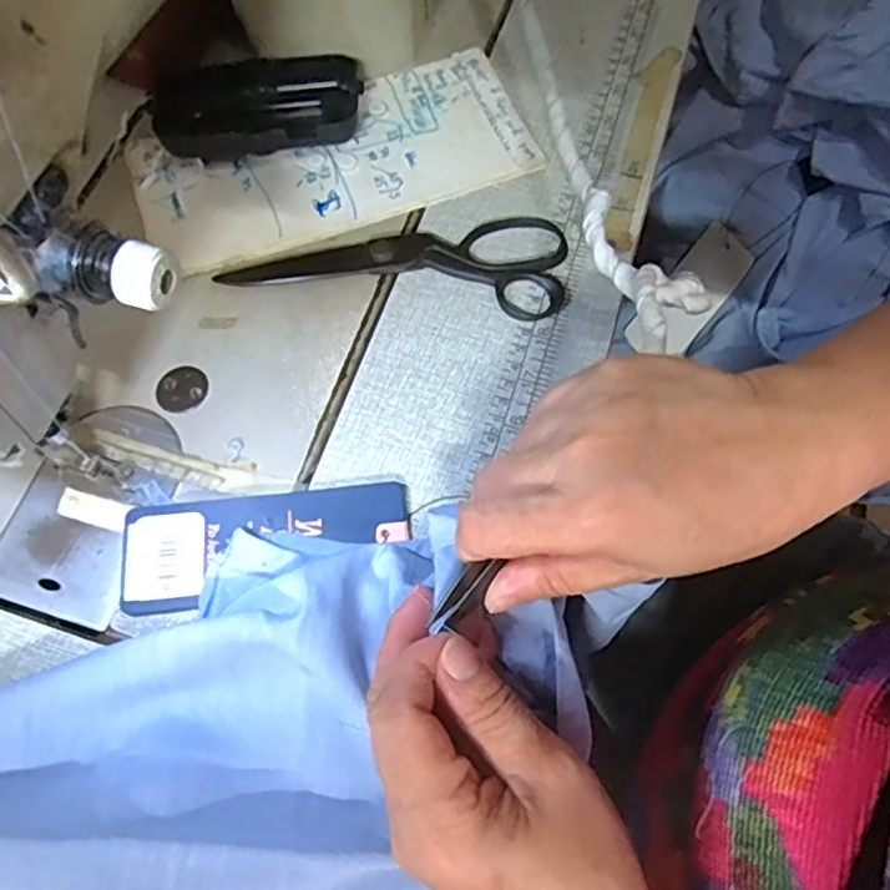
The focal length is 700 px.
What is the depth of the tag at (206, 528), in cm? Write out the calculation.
Edges: (121, 564), (410, 531)
Actual size across the view ≈ 12.4 cm
Size in pixels = √((410 - 121)² + (564 - 531)²) = 291 px
Depth = focal length × actual size / size in pixels = 700 × 12.4 / 291 = 29.8 cm
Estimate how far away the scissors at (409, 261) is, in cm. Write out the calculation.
Edges: (213, 278), (559, 278)
Actual size across the view ≈ 17.7 cm
Size in pixels = 559 - 213 = 346 px
Depth = focal length × actual size / size in pixels = 700 × 17.7 / 346 = 35.8 cm
